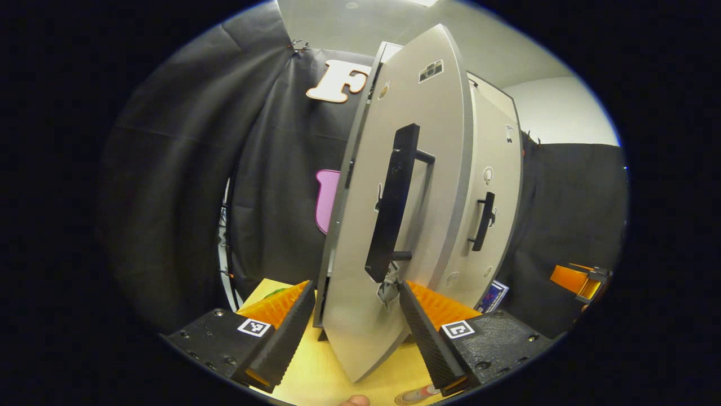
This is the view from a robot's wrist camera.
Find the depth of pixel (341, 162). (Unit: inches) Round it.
Around 26 inches
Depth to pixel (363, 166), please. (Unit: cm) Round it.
Around 30 centimeters
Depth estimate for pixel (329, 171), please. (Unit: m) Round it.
Around 0.67 meters
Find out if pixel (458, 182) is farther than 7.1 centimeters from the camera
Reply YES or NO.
YES
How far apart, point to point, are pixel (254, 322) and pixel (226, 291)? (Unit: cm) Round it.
Around 93 centimeters
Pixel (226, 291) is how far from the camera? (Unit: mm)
Around 615 millimeters
